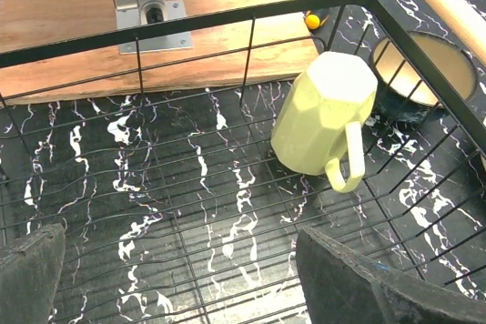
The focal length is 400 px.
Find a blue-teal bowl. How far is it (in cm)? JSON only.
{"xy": [450, 61], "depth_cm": 47.1}
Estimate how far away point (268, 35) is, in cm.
55.0
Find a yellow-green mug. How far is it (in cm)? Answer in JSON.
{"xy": [316, 112], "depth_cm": 35.6}
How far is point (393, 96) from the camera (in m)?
0.442
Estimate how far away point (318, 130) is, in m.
0.368
